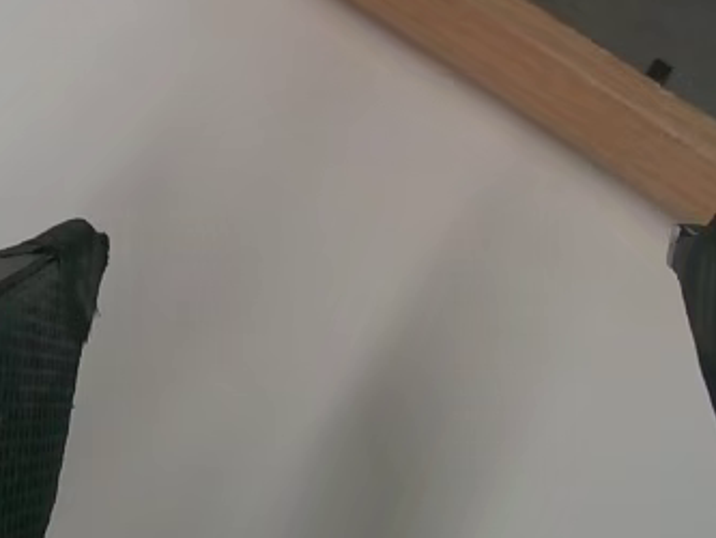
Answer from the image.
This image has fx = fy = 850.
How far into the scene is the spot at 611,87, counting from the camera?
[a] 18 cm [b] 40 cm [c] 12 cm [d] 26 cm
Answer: a
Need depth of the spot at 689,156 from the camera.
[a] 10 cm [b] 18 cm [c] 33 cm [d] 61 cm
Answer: b
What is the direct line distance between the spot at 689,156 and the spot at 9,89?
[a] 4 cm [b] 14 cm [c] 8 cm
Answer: b
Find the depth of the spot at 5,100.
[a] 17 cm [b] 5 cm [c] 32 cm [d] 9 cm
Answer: a
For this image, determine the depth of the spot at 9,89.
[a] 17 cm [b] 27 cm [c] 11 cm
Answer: a
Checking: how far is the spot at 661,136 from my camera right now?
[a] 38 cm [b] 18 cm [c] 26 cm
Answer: b
